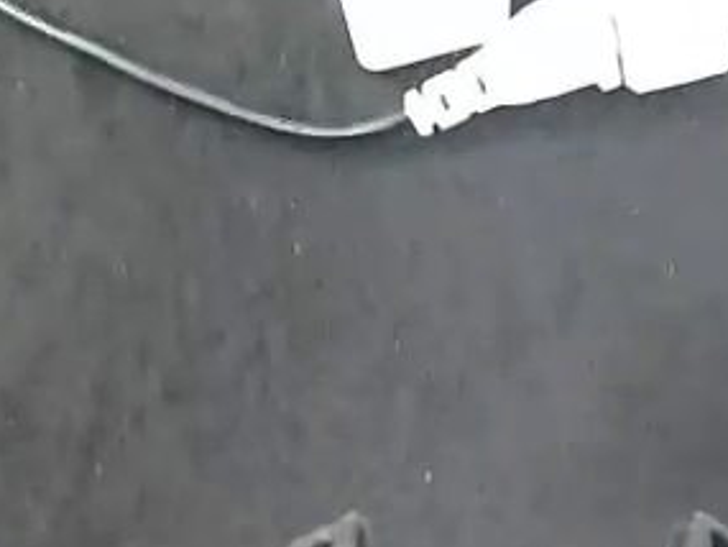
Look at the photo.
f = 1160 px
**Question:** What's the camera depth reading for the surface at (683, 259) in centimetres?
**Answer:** 20 centimetres

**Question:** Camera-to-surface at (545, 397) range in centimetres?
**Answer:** 19 centimetres

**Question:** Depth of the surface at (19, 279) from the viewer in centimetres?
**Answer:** 21 centimetres

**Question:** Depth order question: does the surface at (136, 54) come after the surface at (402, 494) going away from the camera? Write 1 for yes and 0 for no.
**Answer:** 1

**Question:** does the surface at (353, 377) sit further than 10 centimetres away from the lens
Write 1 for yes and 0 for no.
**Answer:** 1

